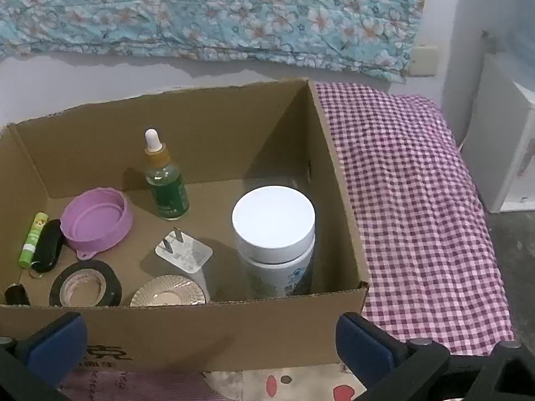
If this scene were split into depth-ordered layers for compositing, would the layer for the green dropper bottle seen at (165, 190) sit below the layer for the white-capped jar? Yes
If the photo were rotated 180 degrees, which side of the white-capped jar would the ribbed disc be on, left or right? Right
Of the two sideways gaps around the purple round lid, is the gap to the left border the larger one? No
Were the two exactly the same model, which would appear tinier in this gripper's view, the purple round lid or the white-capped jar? The purple round lid
